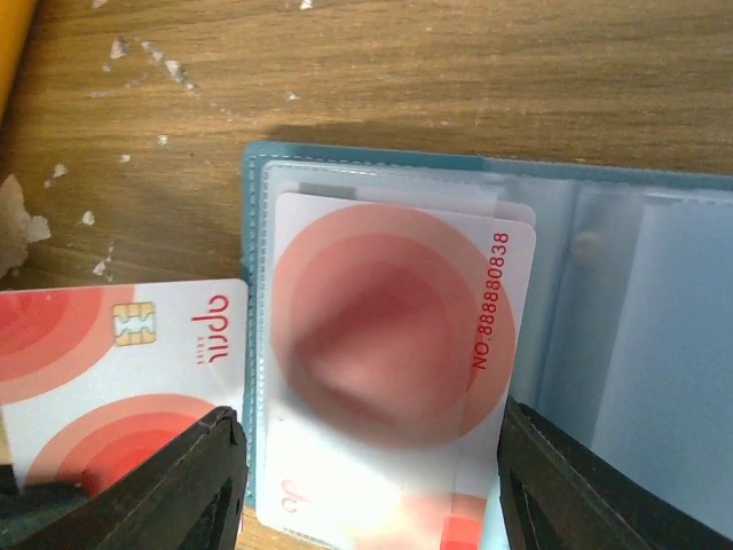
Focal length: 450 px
(1) Estimate the distance that separates pixel 690,136 and pixel 211,366. In millimetres, please.
Solution: 118 millimeters
(2) how far between pixel 609,330 and pixel 572,198
In millimetres, please.
Solution: 29 millimeters
(3) the depth at pixel 522,177 in millimetres?
Solution: 91 millimeters
(4) In this photo, does pixel 211,366 lie less than 200 millimeters from the point the shot was taken from?
Solution: yes
(5) Can you estimate how far pixel 426,17 is from pixel 416,305 in millimetres?
Solution: 62 millimeters
(6) pixel 609,330 further than 70 millimeters from cam
Solution: yes
(7) Check whether the distance from the camera to pixel 416,305 exceeds 50 millimeters.
Solution: yes
